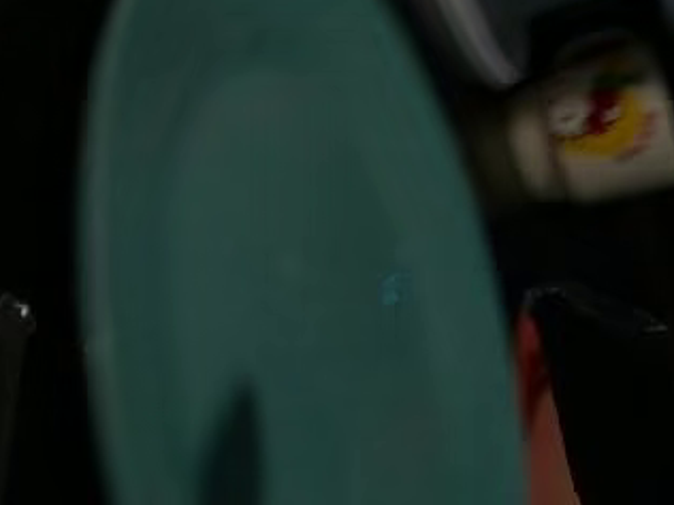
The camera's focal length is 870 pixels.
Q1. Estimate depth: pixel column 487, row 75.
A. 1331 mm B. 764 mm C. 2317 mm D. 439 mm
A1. D. 439 mm

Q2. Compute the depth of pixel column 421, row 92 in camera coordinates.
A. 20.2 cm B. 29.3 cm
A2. B. 29.3 cm

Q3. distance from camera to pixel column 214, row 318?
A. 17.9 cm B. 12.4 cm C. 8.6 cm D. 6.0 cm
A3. A. 17.9 cm

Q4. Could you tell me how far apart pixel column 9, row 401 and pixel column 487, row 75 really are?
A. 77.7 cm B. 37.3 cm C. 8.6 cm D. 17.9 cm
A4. B. 37.3 cm

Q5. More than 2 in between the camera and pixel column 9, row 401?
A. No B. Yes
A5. B. Yes

